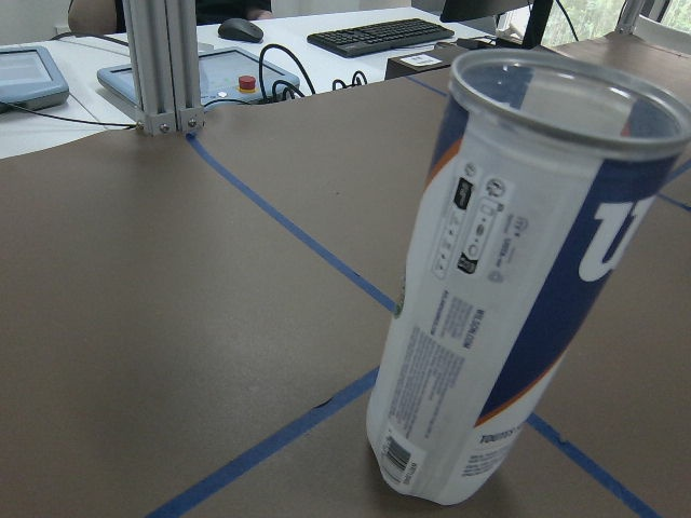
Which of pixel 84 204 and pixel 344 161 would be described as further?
pixel 344 161

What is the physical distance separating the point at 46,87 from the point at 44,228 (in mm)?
515

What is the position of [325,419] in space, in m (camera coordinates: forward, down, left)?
(0.298, 0.094, 0.012)

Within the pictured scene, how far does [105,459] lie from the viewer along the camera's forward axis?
0.265 metres

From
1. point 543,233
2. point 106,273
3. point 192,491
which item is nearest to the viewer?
point 543,233

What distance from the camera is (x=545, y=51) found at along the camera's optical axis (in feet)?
3.387

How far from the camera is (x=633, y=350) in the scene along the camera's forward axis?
1.224 feet

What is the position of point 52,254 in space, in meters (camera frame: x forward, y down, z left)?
(0.383, -0.005, 0.224)

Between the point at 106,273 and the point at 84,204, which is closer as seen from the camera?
the point at 106,273

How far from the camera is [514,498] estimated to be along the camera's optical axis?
0.895ft

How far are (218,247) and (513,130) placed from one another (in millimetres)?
315

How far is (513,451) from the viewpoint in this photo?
0.295 meters

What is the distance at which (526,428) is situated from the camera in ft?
1.016

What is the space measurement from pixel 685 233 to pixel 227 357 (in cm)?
47.7

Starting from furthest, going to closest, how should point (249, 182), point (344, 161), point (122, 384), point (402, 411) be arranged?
point (344, 161) > point (249, 182) > point (122, 384) > point (402, 411)

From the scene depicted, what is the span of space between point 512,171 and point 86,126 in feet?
2.570

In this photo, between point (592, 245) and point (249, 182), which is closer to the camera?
point (592, 245)

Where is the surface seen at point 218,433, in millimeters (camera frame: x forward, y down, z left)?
(284, 98, 72)

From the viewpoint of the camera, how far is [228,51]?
101.9 cm

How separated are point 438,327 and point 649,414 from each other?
0.752 feet

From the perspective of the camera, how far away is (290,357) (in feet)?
1.087

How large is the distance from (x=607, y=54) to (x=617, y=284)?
0.831m

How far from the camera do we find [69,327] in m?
0.331
